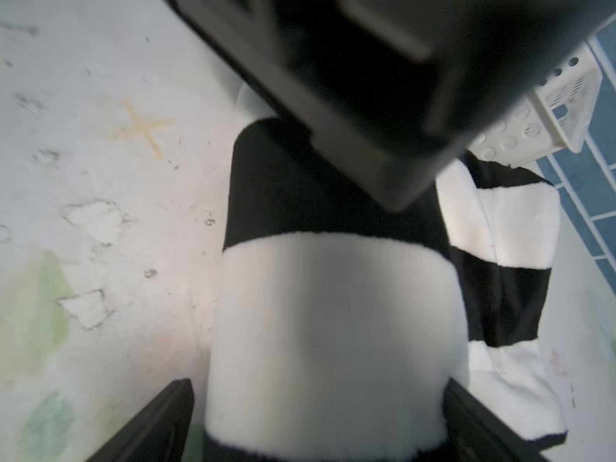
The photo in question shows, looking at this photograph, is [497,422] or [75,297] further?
[75,297]

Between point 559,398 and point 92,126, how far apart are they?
41.2 centimetres

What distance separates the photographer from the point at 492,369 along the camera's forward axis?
188mm

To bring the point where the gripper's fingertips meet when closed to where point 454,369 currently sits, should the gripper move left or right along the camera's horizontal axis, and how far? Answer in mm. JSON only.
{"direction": "right", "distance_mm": 51}

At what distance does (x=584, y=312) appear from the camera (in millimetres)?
320

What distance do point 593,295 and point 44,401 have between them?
53.6 cm

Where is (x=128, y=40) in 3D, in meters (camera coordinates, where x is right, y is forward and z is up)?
(-0.101, 0.145, 0.100)

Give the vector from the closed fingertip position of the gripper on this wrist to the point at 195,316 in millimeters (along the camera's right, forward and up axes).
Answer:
(-52, 27, 15)

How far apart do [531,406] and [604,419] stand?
19.0cm

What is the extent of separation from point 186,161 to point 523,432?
0.882 feet

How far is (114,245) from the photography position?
0.375 feet

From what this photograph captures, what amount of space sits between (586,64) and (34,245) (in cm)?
51.8

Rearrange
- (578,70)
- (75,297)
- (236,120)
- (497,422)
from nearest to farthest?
(497,422) → (75,297) → (236,120) → (578,70)

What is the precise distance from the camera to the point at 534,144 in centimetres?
20.7

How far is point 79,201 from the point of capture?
0.11 metres

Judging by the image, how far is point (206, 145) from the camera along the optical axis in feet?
0.49

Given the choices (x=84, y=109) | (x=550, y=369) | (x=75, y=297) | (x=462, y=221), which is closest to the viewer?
(x=75, y=297)

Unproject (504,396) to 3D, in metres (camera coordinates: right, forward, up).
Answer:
(0.136, 0.180, -0.107)

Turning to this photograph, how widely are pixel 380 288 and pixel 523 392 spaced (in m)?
0.19

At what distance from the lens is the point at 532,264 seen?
199mm

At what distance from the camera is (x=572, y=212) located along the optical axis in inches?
15.91

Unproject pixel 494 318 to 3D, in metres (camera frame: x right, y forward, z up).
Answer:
(0.136, 0.192, -0.060)

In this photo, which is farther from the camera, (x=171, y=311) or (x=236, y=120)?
(x=236, y=120)

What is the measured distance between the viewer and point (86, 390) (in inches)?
3.81

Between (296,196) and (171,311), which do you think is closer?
(296,196)

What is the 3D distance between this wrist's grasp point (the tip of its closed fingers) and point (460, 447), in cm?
5.2

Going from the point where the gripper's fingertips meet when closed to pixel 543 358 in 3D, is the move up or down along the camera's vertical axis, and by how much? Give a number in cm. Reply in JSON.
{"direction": "down", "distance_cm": 6.1}
